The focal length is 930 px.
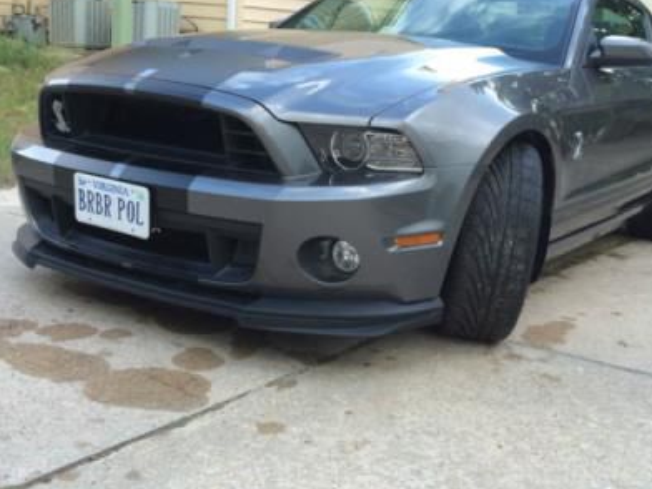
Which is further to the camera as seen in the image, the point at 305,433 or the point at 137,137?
the point at 137,137

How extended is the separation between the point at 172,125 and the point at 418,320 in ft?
3.46

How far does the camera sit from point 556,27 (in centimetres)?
403

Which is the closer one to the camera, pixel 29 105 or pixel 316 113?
pixel 316 113

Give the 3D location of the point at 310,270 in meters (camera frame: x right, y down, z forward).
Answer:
(-0.05, 0.08, 2.89)

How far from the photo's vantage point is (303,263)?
2.87 m

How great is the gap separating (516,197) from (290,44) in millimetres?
1049

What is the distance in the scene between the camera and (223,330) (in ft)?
11.2

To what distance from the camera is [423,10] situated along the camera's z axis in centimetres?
422

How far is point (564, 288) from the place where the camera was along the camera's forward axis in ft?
14.6

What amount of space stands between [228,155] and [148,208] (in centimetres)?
32

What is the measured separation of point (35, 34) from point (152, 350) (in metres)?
8.64

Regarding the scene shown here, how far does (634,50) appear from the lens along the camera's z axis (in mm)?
3980

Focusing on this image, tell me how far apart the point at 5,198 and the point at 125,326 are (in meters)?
2.39

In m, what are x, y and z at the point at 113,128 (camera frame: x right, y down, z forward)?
(-0.75, -0.41, 3.32)

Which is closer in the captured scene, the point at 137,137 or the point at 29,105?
the point at 137,137

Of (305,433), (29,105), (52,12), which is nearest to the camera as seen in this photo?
(305,433)

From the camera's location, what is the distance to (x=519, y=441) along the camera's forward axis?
2.67 metres

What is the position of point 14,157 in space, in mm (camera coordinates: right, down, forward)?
(-1166, -326, 3496)

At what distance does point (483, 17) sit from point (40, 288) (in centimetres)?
222

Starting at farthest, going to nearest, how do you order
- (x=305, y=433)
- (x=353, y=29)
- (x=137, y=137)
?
(x=353, y=29), (x=137, y=137), (x=305, y=433)

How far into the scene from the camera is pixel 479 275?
3196 mm

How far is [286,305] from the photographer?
2919 mm
